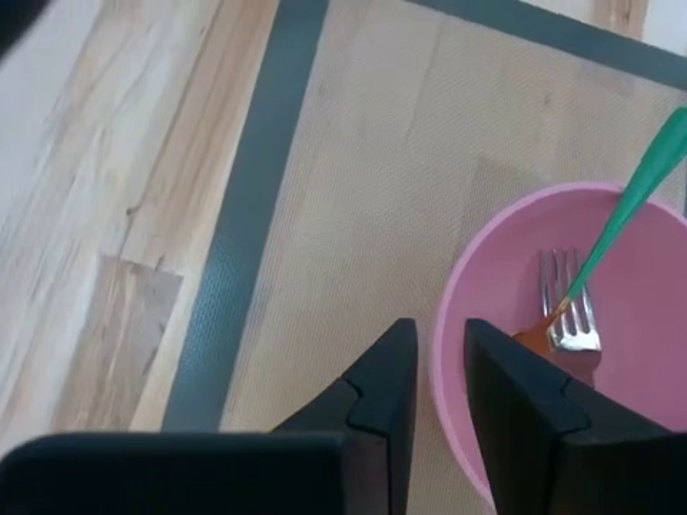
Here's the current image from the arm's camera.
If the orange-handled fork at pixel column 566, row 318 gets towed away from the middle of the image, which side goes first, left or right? right
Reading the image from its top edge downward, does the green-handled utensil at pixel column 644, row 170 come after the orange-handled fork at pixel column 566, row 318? no
